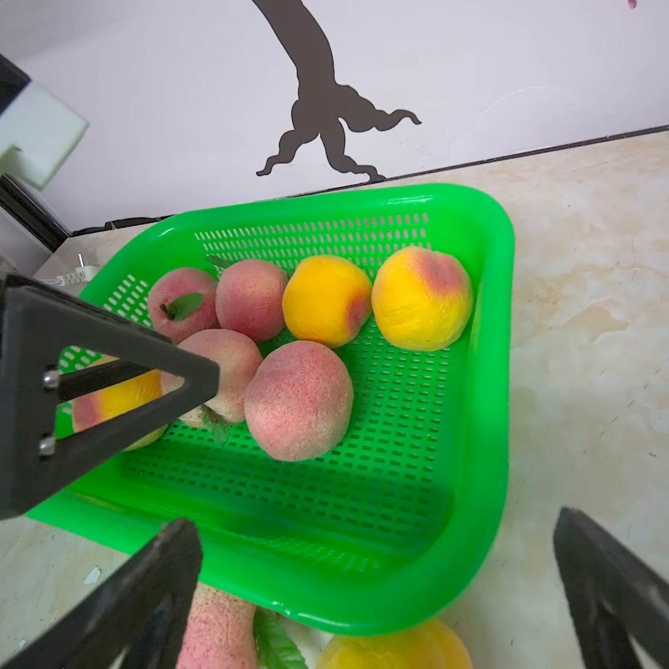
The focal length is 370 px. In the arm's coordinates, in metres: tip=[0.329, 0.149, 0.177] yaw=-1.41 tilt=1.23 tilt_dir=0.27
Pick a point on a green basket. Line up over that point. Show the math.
Green basket: at (353, 537)
Spot straight below the gripper: (431, 594)
Gap right in the image ≈ -0.064 m
Gap up in the image ≈ 0.045 m
Image right, in the arm's axes = (cos(yaw), sin(yaw)) = (cos(-1.41), sin(-1.41)) = (0.160, -0.987)
Image up, in the arm's axes = (-sin(yaw), cos(yaw)) = (0.987, 0.160)
Move = gap right * image right + gap up * image up = -0.064 * (0.160, -0.987) + 0.045 * (0.987, 0.160) = (0.034, 0.070) m
Goal = tip + move = (0.329, 0.149) + (0.034, 0.070) = (0.363, 0.219) m
Distance to move = sqrt(0.034^2 + 0.070^2) = 0.078 m
Lined up before moving (within 0.02 m)? 0.078 >= 0.02, so no
